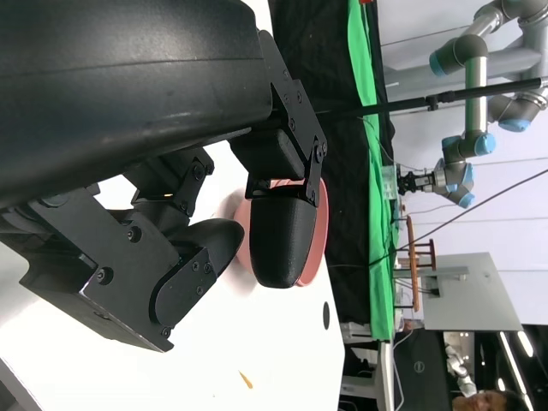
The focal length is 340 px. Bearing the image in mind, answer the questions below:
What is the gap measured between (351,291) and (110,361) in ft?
3.428

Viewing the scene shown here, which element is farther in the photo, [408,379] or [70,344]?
[408,379]

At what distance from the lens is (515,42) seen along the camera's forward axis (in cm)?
150.0

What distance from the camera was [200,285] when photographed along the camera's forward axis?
0.113 metres

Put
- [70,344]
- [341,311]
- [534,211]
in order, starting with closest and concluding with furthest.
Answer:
[70,344], [341,311], [534,211]

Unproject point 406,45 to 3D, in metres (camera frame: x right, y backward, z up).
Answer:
(0.743, -1.962, 0.931)

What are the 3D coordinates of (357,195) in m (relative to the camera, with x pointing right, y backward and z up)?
(0.236, -1.019, 0.029)

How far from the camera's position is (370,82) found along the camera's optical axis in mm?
954

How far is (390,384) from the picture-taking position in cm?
128.2

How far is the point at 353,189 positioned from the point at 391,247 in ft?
1.432

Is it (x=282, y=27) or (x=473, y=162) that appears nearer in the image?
(x=282, y=27)

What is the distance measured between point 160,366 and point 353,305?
1030 mm

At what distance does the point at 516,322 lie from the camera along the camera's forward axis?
1.351 metres

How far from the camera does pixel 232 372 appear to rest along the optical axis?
0.334 m

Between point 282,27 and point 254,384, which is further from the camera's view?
point 282,27

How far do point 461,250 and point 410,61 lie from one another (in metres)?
1.215

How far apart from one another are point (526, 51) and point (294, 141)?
70.82 inches

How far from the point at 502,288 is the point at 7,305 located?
1.810 metres

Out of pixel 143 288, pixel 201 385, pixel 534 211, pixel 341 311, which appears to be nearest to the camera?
pixel 143 288

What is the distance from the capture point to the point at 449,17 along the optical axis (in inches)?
70.70

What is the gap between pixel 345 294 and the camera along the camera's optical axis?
3.861ft

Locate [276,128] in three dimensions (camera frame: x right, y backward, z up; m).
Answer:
(-0.001, -0.129, 0.029)

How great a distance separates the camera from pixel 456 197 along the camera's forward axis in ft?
5.051
